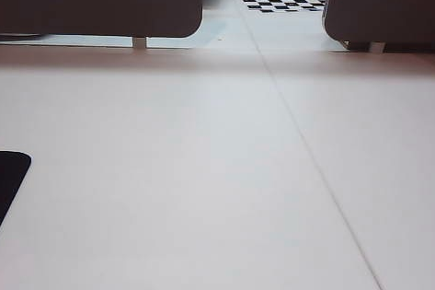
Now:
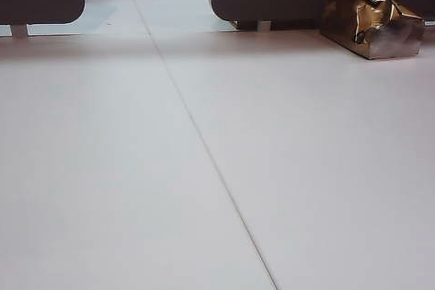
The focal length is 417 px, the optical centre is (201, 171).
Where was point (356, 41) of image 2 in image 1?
out of view
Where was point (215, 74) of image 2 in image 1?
[326, 94]
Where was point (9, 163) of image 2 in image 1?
[134, 166]
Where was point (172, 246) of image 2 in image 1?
[288, 264]
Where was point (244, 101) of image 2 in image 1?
[357, 125]
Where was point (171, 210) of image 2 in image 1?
[286, 228]
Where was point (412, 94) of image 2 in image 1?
out of view
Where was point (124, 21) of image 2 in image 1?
[234, 37]
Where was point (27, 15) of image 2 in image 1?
[149, 28]
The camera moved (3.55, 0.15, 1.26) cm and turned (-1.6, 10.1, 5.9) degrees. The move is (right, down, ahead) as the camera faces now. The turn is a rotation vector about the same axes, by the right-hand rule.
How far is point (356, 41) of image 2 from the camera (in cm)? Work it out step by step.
In image 1: out of view, so can't triangulate
Estimated depth ≈ 67.0 cm
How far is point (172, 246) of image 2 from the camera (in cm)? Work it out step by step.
In image 1: (288, 264)
Lens distortion: small
Without the rotation = (288, 264) rotated by (1.6, -10.1, -5.9) degrees = (221, 244)
Parallax in x = 221 - 172 = 49 px
Pixels from centre = 221 - 201 = 20 px
Depth = (focal length · move right - pixels from centre · move ahead) / parallax = (417 · 3.55 - 20 · 1.26) / 49 = (1480.35 - 25.2) / 49 = 1455.15 / 49 = 29.7 cm
